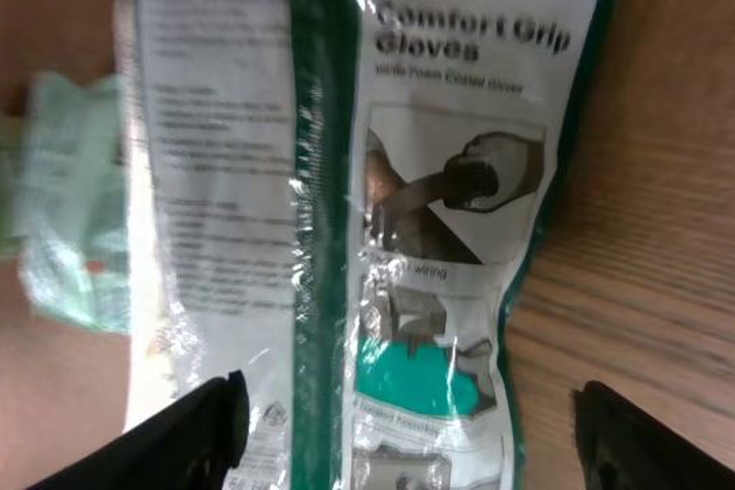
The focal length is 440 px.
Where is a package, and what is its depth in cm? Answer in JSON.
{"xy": [70, 218], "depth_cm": 18.3}
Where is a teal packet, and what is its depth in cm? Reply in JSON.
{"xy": [441, 83], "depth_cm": 11.5}
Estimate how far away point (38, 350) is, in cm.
30.4
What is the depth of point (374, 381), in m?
0.135
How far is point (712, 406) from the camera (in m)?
0.126
